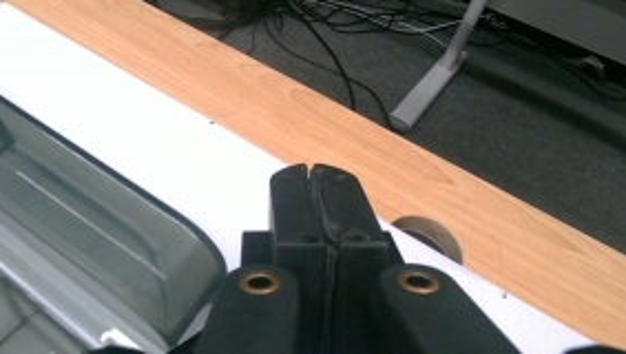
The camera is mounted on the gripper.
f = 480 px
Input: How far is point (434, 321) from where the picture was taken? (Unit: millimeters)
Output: I'd estimate 64 millimeters.
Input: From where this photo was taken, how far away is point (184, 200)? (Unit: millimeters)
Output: Approximately 263 millimeters.
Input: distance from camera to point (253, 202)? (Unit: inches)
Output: About 10.8 inches.
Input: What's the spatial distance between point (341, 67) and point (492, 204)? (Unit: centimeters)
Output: 124.3 centimeters or so.
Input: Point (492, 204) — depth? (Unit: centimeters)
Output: Maybe 34.3 centimeters.
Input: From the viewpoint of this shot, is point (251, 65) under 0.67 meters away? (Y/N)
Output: Y
